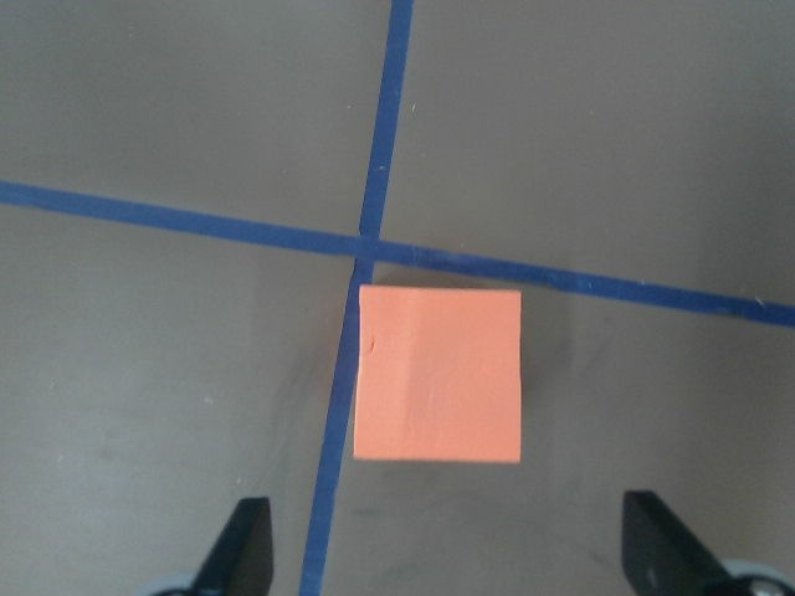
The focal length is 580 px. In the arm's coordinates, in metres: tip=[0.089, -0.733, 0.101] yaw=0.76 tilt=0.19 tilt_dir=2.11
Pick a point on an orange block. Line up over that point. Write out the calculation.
Orange block: at (440, 379)
Spot straight below the gripper: (420, 444)
Gap right in the picture ≈ 0.004 m
Gap up in the picture ≈ 0.033 m
Picture right, in the arm's axes = (cos(yaw), sin(yaw)) = (cos(0.76), sin(0.76)) = (0.725, 0.689)
Picture up, in the arm's axes = (-sin(yaw), cos(yaw)) = (-0.689, 0.725)
Move = gap right × picture right + gap up × picture up = 0.004 × (0.725, 0.689) + 0.033 × (-0.689, 0.725) = (-0.020, 0.027) m
New position = tip + move = (0.089, -0.733) + (-0.020, 0.027) = (0.069, -0.706) m
Length of the move = √((-0.020)² + 0.027²) = 0.034 m
Lined up before the move (within 0.02 m)? 0.034 ≥ 0.02, so no
